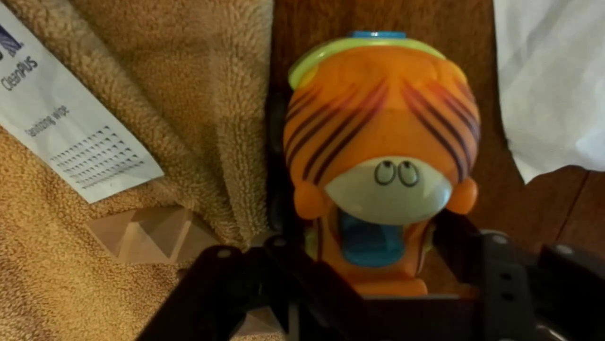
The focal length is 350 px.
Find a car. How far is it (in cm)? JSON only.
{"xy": [381, 138], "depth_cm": 11.3}
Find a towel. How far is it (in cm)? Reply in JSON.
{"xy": [236, 71], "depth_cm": 12.9}
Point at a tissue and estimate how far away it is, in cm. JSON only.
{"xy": [553, 81], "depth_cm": 16.9}
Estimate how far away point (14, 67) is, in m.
0.129
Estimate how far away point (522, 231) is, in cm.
21.8
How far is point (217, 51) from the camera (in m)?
0.130
